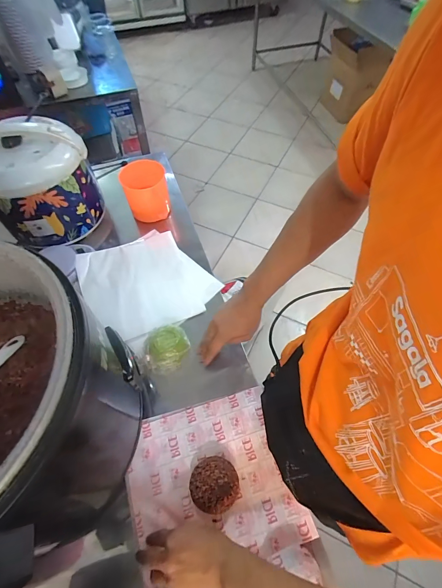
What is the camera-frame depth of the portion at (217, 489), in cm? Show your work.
Edges: (214, 455), (214, 516)
Physical size parallel to the image plane ≈ 9.9 cm
Size in the image = 516 − 455 = 61 px
Focal length ≈ 300 px
Depth = focal length × physical size ÷ size in the image = 300 × 9.9 ÷ 61 = 48.7 cm
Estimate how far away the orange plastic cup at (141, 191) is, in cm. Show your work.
Edges: (144, 158), (144, 223)
Physical size parallel to the image plane ≈ 17.6 cm
Size in the image = 223 − 158 = 65 px
Depth = focal length × physical size ÷ size in the image = 300 × 17.6 ÷ 65 = 81.2 cm
